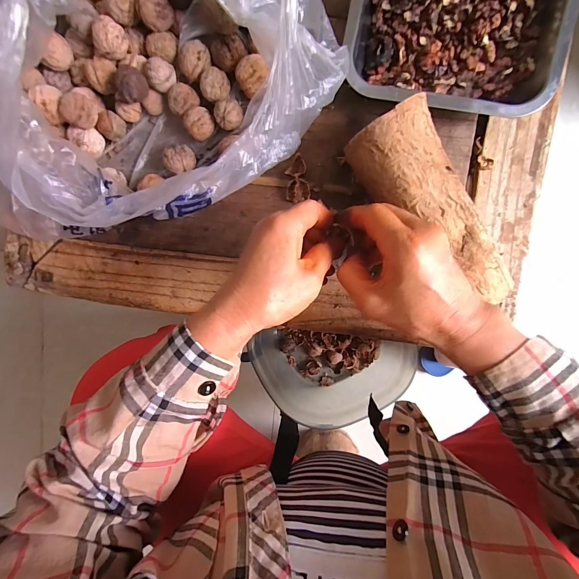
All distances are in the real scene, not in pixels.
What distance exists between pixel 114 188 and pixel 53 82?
14.6 centimetres

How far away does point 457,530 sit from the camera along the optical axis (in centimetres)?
19.7

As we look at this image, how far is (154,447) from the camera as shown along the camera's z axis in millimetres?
215

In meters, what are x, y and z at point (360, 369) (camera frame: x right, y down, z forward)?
(0.165, 0.186, 0.695)

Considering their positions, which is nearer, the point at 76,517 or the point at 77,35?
the point at 76,517

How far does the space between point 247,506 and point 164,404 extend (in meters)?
0.093

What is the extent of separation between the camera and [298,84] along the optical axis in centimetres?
26.1

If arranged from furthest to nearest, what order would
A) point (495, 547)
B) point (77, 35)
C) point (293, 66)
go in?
point (77, 35)
point (293, 66)
point (495, 547)

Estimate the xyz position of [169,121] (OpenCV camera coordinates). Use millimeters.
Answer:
(-141, -198, 354)

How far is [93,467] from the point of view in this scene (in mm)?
199

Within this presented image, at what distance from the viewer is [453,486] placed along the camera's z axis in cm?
22.5

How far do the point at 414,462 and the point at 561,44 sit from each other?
40.2 centimetres

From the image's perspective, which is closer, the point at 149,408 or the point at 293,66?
the point at 149,408

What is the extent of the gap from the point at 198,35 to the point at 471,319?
38.1 cm

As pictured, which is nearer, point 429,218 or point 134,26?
point 429,218

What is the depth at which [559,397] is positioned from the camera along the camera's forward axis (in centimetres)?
19.5

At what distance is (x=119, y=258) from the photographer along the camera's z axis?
38.0cm

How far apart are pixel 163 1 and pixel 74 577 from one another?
1.521ft

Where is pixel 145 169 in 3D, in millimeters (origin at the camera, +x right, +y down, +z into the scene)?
(-174, -145, 363)

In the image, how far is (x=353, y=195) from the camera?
34.6 centimetres

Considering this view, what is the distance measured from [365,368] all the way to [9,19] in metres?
0.707

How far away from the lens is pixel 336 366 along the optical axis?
684 mm

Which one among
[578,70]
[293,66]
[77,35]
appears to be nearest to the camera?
[293,66]
